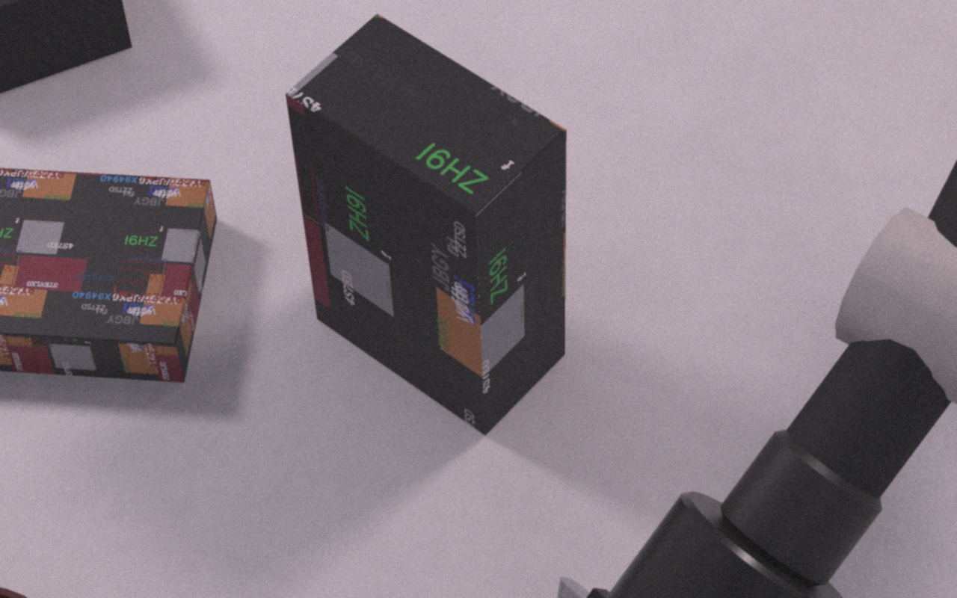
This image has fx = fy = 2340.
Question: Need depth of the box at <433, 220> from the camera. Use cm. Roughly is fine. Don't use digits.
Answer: Ninety-eight centimetres

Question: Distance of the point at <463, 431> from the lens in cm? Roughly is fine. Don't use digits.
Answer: One hundred nine centimetres

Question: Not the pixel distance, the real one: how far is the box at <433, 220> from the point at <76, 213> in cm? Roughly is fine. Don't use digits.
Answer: Twenty-three centimetres

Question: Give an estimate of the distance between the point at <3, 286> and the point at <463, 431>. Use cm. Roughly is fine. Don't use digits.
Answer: Twenty-three centimetres

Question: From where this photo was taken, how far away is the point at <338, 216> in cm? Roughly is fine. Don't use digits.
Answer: One hundred four centimetres

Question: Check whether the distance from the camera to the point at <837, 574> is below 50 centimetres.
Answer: No

